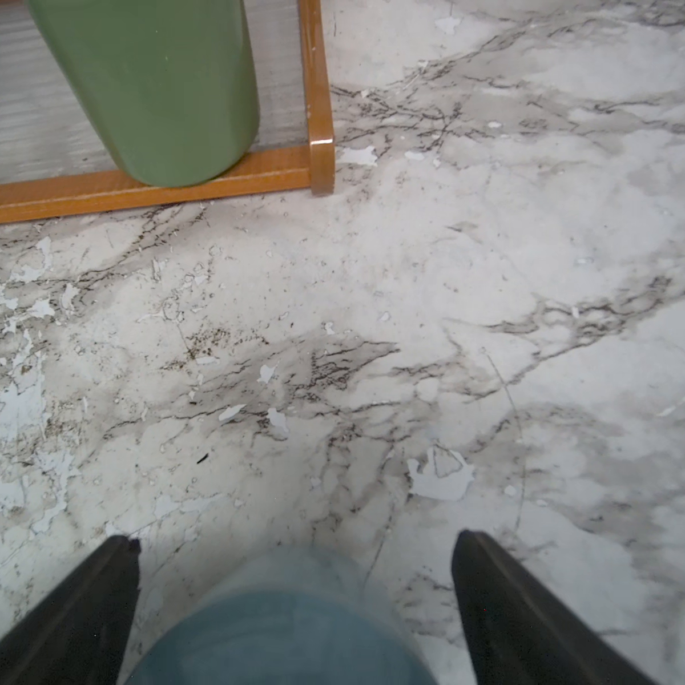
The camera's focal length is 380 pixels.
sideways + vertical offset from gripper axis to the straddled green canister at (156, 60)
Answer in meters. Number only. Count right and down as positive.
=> -0.050, -0.109
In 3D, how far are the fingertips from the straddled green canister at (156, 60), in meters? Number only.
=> 0.152
